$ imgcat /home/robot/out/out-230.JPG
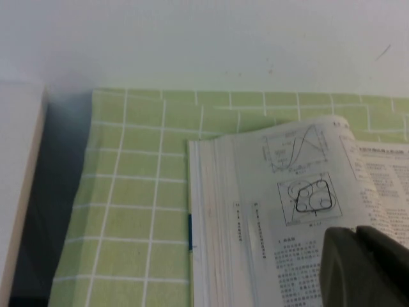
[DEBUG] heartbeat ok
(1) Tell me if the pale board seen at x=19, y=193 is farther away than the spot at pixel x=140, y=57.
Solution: no
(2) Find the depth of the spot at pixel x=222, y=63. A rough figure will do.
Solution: 55cm
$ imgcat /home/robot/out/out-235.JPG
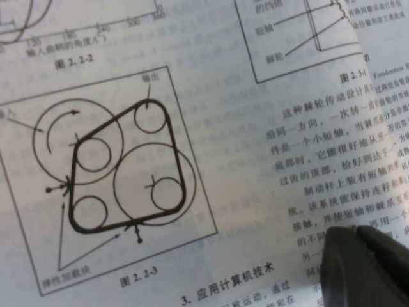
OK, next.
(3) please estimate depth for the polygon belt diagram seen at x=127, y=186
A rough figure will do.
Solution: 11cm
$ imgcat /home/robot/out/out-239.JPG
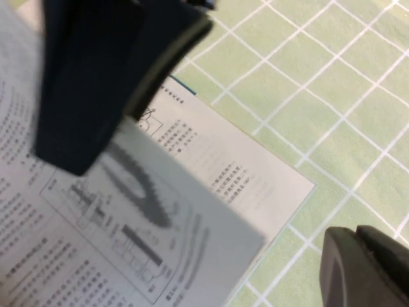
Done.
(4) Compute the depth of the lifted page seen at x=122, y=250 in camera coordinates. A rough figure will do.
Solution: 25cm
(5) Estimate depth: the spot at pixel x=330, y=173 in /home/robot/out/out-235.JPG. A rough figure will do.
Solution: 12cm
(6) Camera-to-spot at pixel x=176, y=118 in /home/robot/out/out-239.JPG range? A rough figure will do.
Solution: 30cm
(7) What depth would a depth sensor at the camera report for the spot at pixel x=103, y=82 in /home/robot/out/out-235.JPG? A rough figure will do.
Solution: 11cm
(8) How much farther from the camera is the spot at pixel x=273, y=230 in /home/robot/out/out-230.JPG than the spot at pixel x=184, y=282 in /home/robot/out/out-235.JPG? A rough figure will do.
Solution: 29cm
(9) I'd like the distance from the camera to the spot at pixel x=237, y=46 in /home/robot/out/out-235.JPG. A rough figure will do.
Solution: 11cm
